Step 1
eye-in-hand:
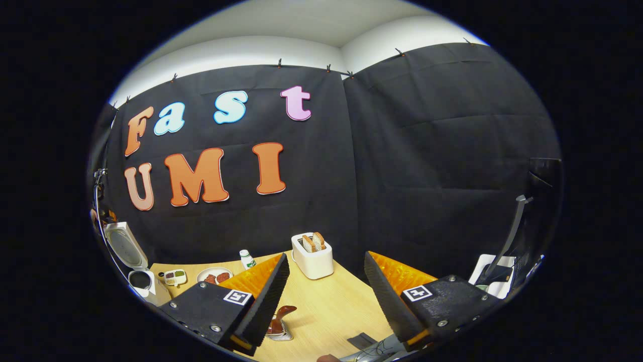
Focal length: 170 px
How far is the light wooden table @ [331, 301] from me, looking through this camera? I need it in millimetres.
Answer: 408mm.
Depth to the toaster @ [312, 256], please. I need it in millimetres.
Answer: 518mm.
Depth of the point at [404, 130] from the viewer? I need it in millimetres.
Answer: 726mm.
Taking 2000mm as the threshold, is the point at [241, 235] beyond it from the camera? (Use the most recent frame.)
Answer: No.
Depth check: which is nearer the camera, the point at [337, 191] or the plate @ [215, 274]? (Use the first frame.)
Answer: The plate @ [215, 274].
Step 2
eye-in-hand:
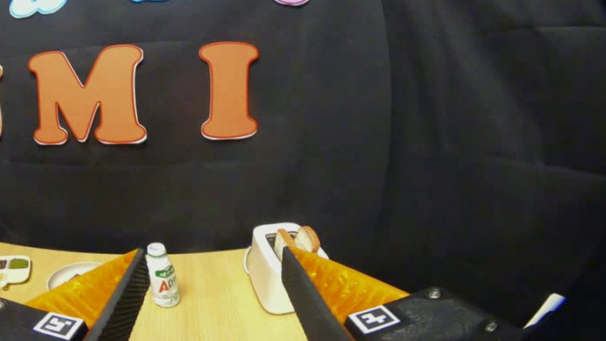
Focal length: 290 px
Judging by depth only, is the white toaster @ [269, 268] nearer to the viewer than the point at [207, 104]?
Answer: Yes.
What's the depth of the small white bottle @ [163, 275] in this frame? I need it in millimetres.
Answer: 498mm.
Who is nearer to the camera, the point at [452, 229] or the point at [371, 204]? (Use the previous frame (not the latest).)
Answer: The point at [452, 229].
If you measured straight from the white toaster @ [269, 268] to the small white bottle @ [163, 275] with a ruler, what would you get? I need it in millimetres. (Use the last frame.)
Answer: 219mm.
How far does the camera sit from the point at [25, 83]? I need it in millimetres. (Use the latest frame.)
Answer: 473mm.
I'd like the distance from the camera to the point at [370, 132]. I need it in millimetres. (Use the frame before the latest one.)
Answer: 914mm.
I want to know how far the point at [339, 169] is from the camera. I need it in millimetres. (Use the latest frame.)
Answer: 928mm.
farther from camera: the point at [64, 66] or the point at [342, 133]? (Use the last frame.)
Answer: The point at [342, 133].
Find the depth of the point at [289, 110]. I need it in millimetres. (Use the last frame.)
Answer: 817mm.
